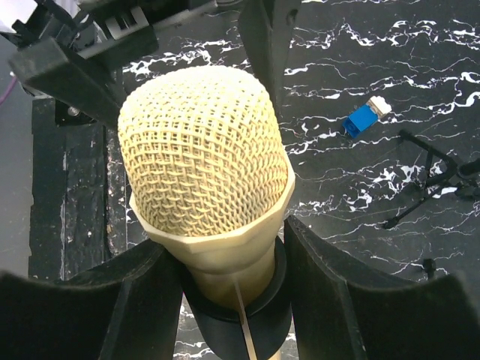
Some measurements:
(1) Assuming the axes x forward, y left, z up, what is the location of the cream microphone in mm relative to the camera?
Solution: [88, 9, 3]
